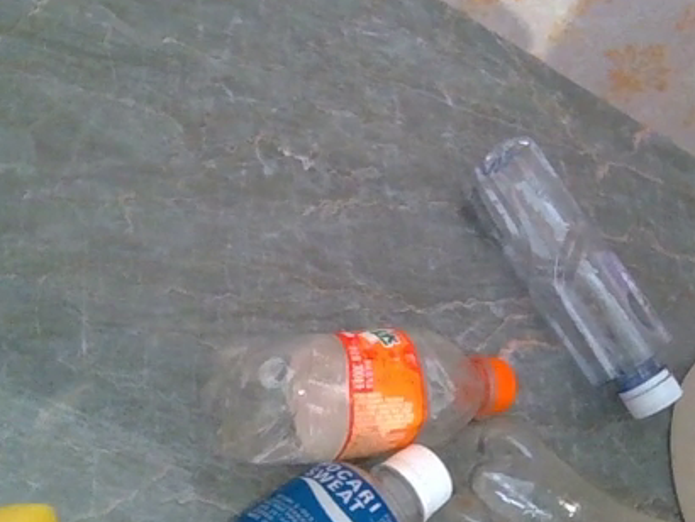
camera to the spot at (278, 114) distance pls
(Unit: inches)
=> That's 16.0 inches.
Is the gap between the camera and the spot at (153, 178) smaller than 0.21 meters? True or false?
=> False
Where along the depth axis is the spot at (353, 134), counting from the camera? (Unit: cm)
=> It's roughly 42.4 centimeters from the lens.
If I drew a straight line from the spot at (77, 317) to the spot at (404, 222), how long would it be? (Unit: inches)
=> My estimate is 7.6 inches.
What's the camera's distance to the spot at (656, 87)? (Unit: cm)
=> I'd say 54.0 centimeters.
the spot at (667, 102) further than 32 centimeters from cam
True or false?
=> True
